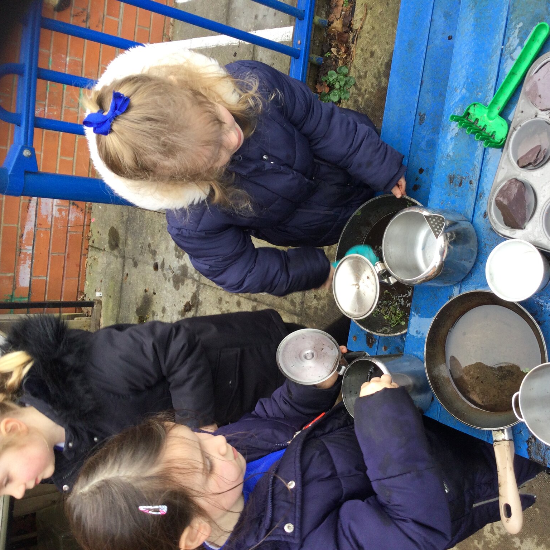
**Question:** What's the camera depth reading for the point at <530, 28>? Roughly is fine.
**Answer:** The point at <530, 28> sits 885 millimetres from the camera.

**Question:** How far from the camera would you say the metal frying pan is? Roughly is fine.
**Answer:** By my estimate, the metal frying pan is 958 millimetres from the camera.

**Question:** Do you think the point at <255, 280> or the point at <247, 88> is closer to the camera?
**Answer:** Looking at the point at <255, 280> and the point at <247, 88>, what sits nearer the lens is the point at <247, 88>.

